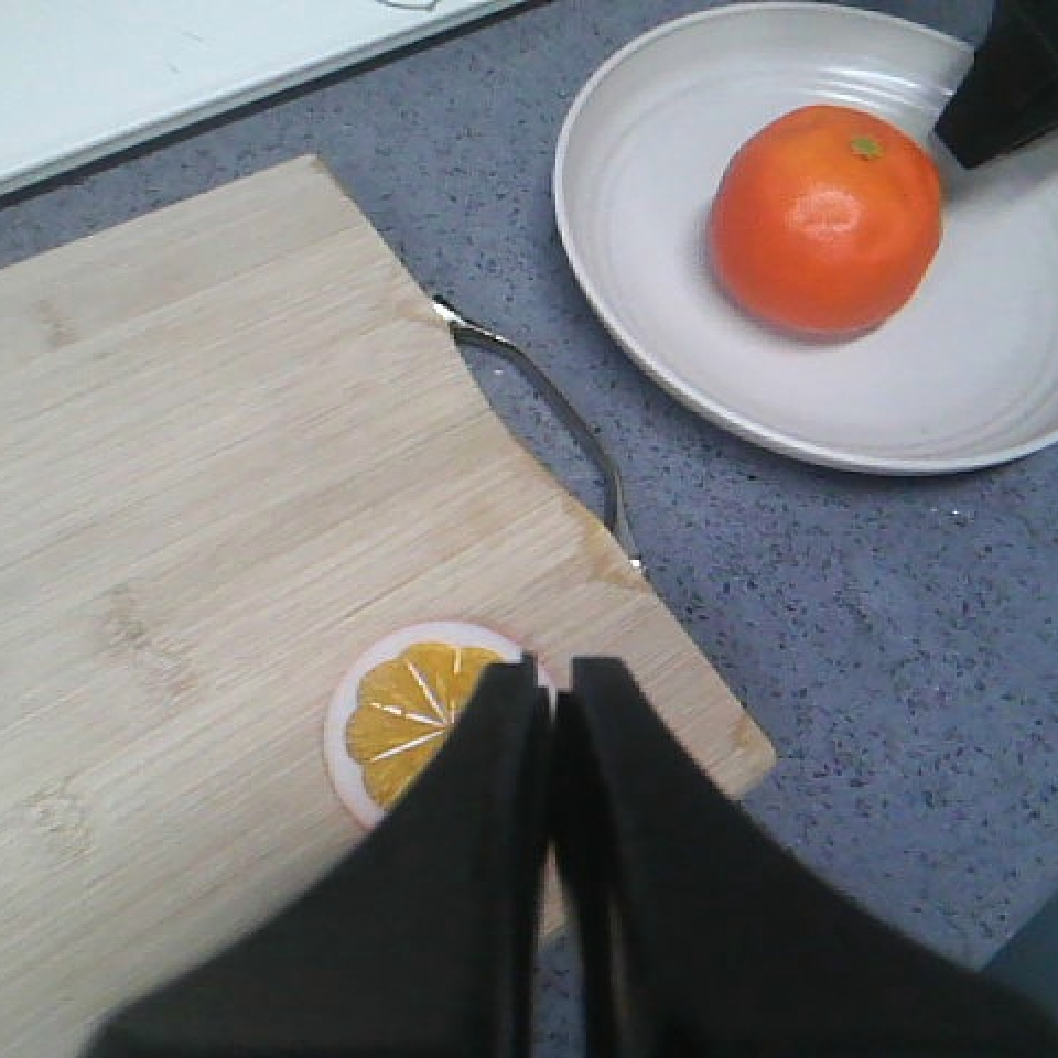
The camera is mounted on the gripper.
Question: How far should the jaws open to grab the orange at 827,208?
Answer: About 6.8 cm across.

Question: Which of the plate at 1023,331 and the orange at 827,208 is at the front, depth-wise?
Answer: That would be the orange.

Question: How far is the cutting board at 190,452 to the plate at 1023,331?
Answer: It comes to 27.2 cm.

